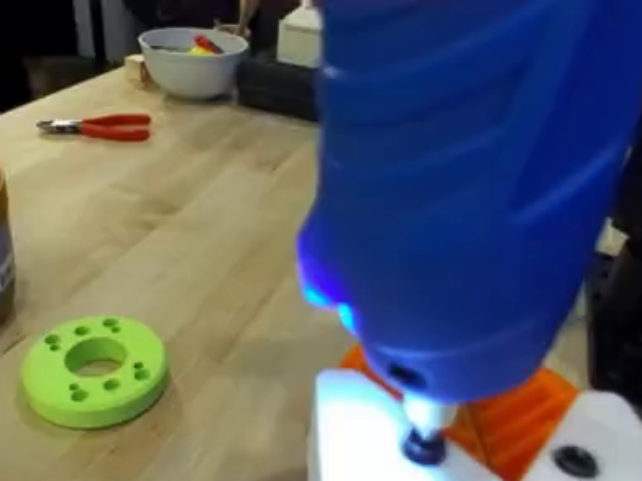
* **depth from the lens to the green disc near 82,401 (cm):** 36
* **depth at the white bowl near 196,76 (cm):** 80
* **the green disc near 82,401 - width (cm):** 9
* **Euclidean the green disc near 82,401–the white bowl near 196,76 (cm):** 57
